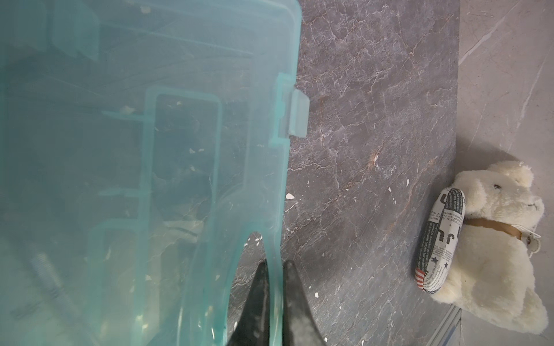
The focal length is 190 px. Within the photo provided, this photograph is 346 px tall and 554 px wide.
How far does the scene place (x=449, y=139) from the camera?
34.5cm

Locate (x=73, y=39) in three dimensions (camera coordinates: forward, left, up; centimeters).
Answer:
(8.2, 8.6, 5.0)

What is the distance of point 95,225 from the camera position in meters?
0.10

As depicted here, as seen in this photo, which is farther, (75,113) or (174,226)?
(174,226)

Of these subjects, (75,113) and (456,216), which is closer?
(75,113)

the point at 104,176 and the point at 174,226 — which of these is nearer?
the point at 104,176

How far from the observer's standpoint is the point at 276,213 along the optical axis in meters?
0.16

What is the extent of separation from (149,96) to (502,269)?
18.33 inches

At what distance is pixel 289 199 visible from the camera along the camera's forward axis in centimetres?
16.4

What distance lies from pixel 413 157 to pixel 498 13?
303mm

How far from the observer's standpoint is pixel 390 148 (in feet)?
0.80

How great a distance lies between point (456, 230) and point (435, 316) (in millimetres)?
216

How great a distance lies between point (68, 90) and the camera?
8.4 cm

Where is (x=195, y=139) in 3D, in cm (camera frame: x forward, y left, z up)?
(11.6, 4.9, 1.5)

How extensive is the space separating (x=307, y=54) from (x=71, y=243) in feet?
0.62

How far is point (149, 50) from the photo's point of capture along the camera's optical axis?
0.319ft

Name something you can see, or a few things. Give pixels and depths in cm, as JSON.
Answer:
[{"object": "cream plush bear", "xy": [494, 240], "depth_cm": 29.7}, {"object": "teal translucent case", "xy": [179, 150], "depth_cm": 11.2}, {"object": "newspaper-print roll", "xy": [440, 240], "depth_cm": 28.6}]

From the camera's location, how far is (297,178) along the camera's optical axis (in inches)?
6.56
